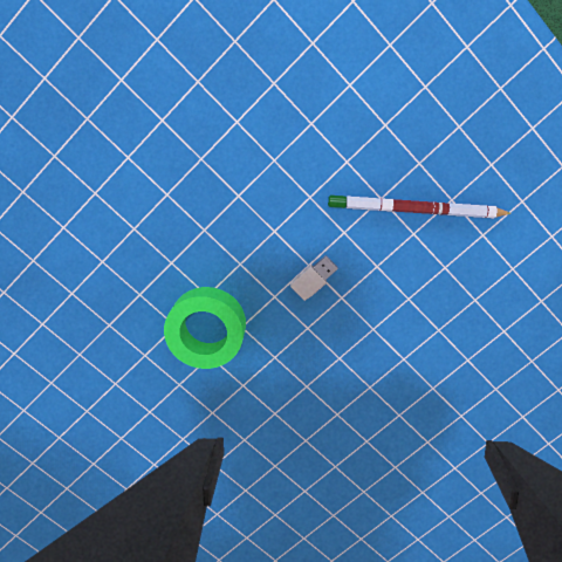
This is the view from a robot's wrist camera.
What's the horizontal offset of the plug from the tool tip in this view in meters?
0.011 m to the left
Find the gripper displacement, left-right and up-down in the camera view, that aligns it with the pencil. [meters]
0.055 m to the right; 0.021 m up
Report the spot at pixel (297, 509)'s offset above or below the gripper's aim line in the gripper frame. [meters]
0.224 m down
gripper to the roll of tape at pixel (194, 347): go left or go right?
left
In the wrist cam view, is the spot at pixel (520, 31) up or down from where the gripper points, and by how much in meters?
0.126 m up
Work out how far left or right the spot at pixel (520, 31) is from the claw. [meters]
0.113 m to the right
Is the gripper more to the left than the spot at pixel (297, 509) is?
no
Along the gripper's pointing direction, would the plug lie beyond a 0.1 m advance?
yes
